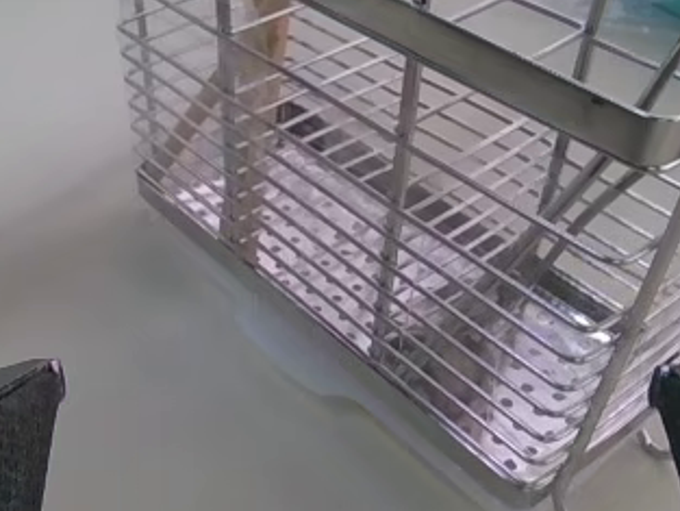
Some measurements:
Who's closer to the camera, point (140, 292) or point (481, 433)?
point (481, 433)
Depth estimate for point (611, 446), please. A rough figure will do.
about 26 centimeters
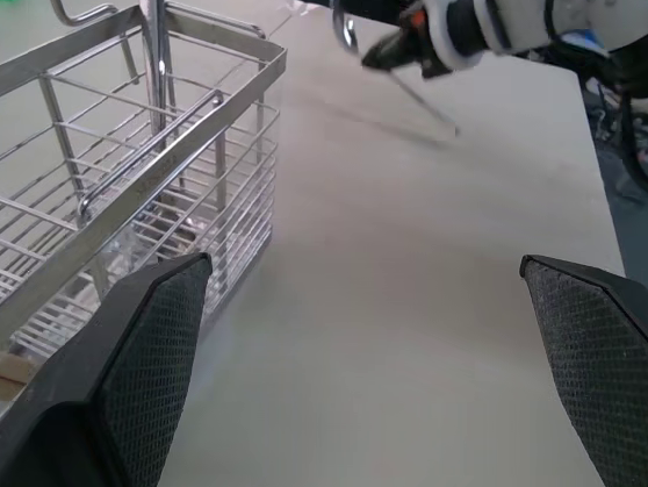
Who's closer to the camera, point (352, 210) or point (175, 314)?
point (175, 314)
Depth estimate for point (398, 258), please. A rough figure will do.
about 32 centimeters
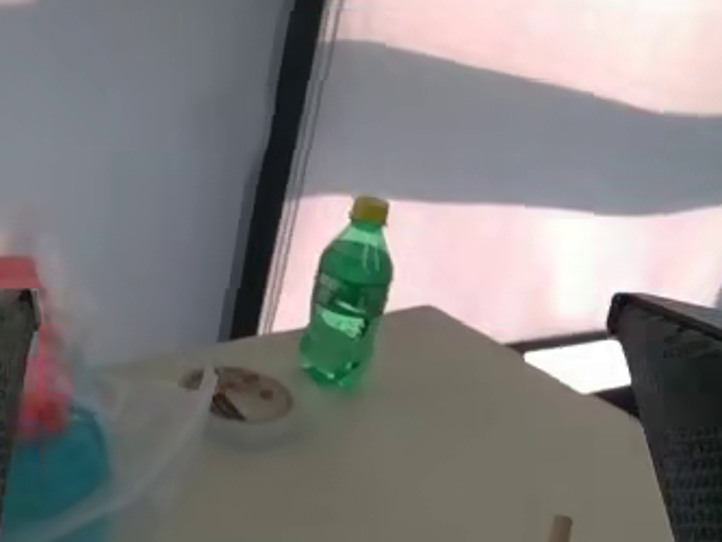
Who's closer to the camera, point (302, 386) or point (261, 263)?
point (302, 386)
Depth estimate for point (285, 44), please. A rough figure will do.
about 95 centimeters
